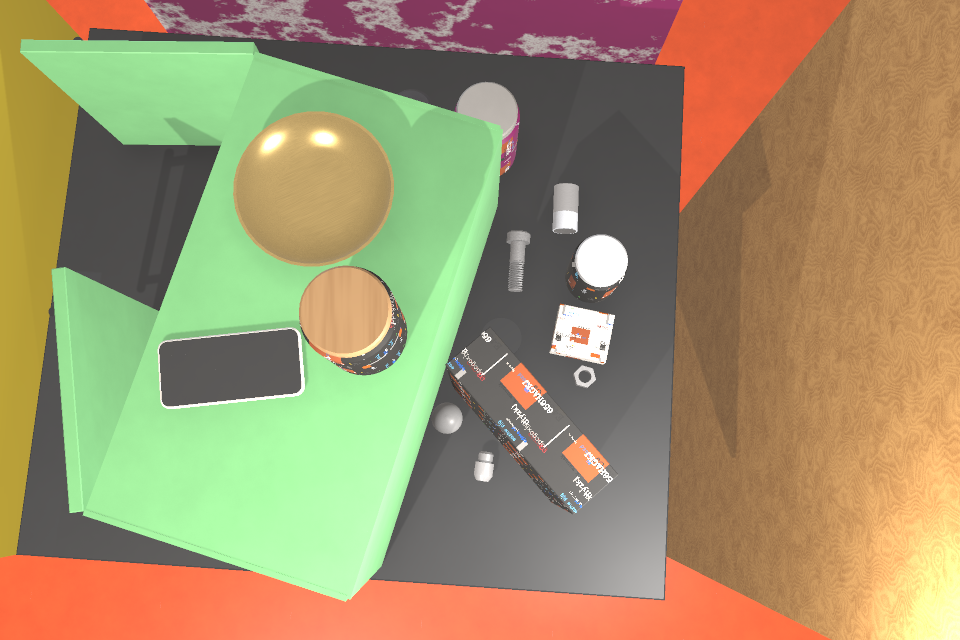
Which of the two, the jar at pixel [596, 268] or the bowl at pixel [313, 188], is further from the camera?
It would be the jar.
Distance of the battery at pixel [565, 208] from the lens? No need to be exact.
The camera is 1.22 m from the battery at pixel [565, 208].
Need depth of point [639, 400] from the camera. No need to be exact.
It's roughly 1.22 m from the lens.
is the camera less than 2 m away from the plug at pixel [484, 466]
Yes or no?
yes
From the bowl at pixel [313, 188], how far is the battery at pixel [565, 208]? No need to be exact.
I'd say 0.39 m.
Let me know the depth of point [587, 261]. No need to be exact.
Looks like 1.13 m.
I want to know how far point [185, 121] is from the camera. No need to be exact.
Depth: 1.18 m.
